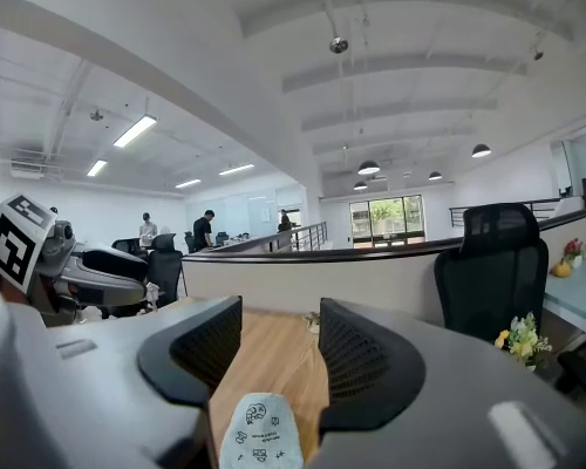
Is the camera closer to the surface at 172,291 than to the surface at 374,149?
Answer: Yes.
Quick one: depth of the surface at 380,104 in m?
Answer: 3.36
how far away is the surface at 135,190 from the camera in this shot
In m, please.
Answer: 4.55
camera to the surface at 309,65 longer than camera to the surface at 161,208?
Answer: No.
